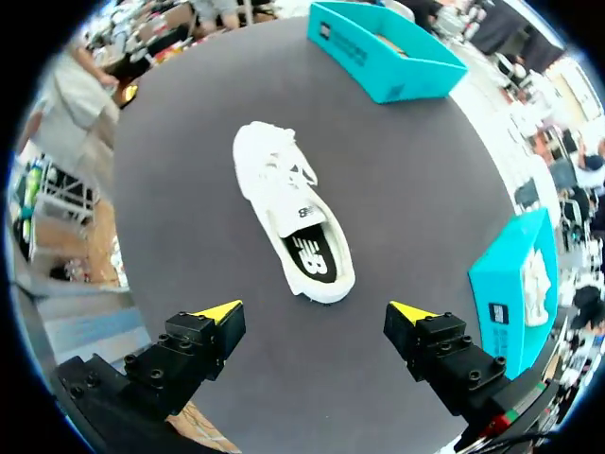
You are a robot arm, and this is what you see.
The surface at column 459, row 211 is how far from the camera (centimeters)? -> Approximately 34.6 centimeters.
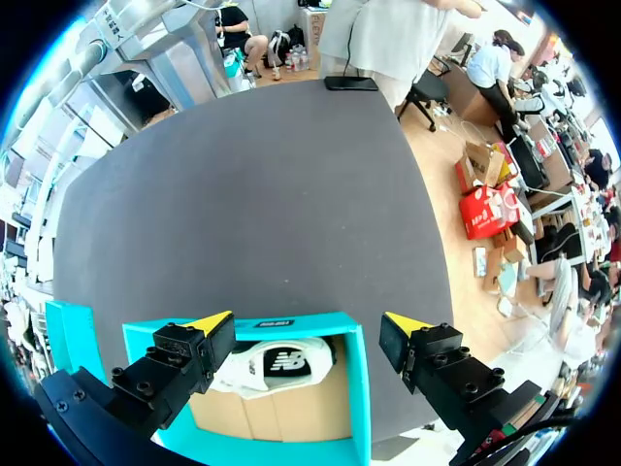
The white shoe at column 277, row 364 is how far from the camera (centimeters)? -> Approximately 27.6 centimeters.
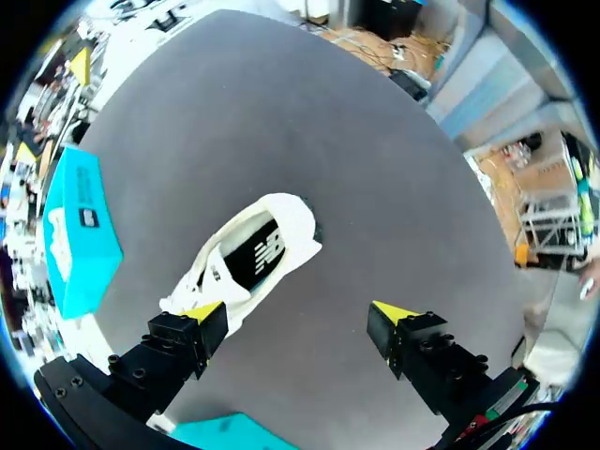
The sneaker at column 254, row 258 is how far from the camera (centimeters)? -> Approximately 23.5 centimeters.
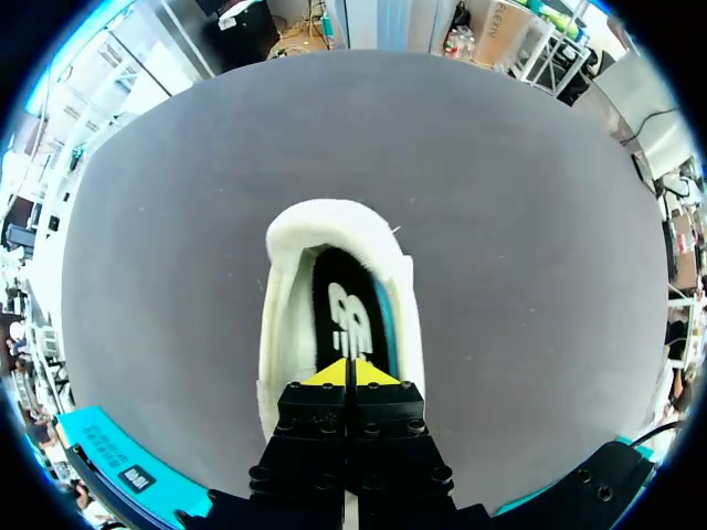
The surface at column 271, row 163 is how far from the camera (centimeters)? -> Approximately 20.8 centimeters.
